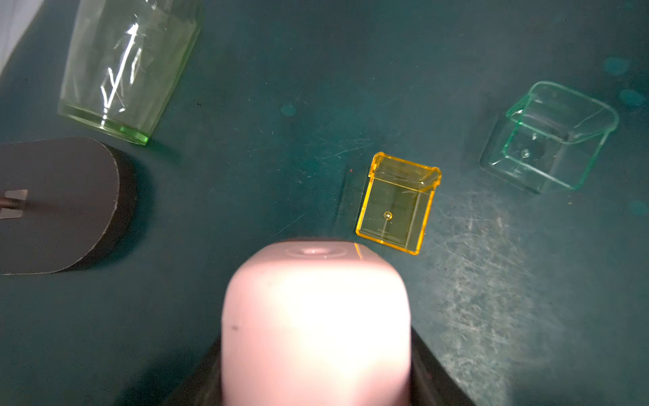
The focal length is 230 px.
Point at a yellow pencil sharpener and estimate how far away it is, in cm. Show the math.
Pixel: (404, 182)
Edges: (365, 193), (429, 212)
Span in the image = sqrt((429 - 365)^2 + (212 - 193)^2) = 67 px
True span: about 5.3 cm
Depth = focal length * true span / span in the image = 230 * 5.3 / 67 = 18.2 cm
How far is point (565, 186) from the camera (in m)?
0.176
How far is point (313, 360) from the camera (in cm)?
6.4
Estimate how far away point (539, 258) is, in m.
0.169
